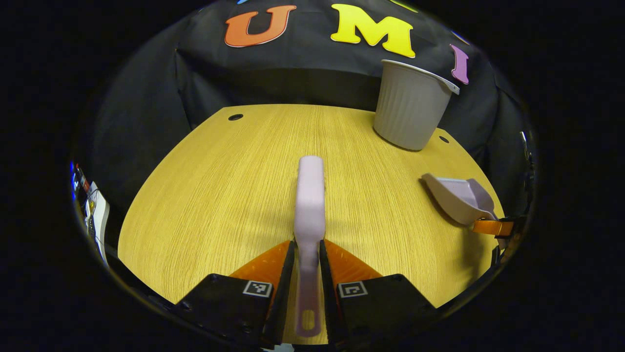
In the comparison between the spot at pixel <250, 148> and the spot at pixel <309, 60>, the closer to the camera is the spot at pixel <250, 148>.
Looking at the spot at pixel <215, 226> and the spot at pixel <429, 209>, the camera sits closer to the spot at pixel <215, 226>.
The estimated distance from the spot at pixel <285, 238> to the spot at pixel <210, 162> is 9.6 in.
